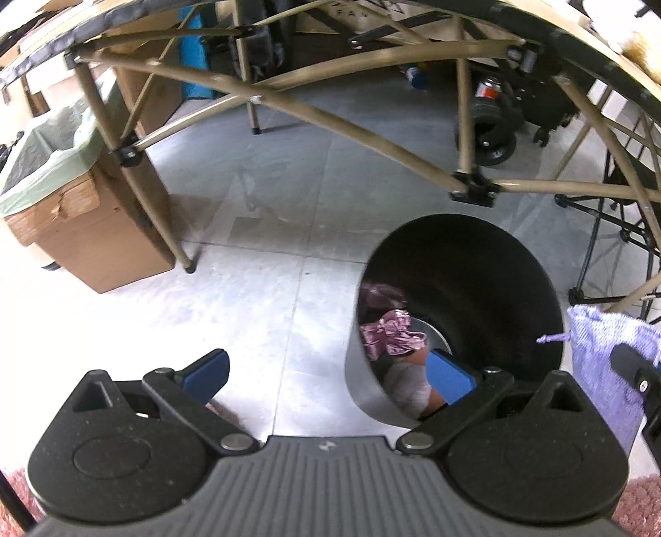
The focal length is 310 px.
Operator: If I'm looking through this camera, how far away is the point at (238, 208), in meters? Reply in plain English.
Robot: From the viewpoint of this photo, the point at (238, 208) is 0.64 meters away.
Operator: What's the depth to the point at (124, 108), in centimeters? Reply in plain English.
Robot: Along the camera's viewing axis, the point at (124, 108) is 40 centimeters out.
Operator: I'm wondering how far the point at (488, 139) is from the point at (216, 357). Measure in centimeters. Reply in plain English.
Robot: A string stretched from the point at (216, 357) to the point at (488, 139) would measure 77 centimeters.
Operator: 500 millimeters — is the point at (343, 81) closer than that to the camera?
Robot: Nope
